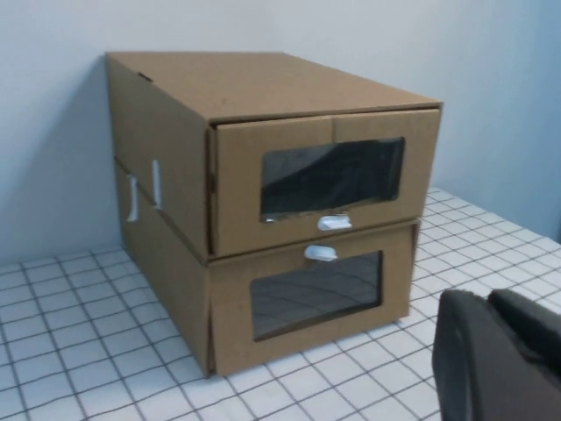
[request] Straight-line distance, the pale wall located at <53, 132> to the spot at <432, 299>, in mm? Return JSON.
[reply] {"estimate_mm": 532}
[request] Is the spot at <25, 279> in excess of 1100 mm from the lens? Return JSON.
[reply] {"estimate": false}
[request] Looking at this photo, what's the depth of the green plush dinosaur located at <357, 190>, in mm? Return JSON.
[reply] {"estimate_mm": null}
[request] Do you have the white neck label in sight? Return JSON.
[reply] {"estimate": false}
